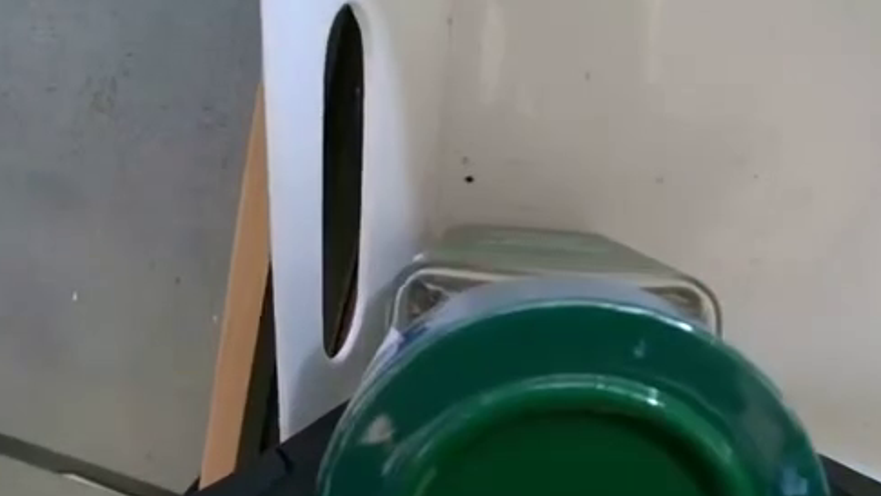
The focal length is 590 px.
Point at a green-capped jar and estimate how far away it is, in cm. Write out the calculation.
Position in the image: (573, 458)
Opposite edges: (327, 447), (811, 447)
Size in the image = 811 - 327 = 484 px
Real size ≈ 4.9 cm
Depth = focal length · real size / size in the image = 590 · 4.9 / 484 = 6.0 cm
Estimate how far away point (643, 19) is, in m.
0.128
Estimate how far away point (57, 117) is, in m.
0.922
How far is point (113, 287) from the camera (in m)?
1.029
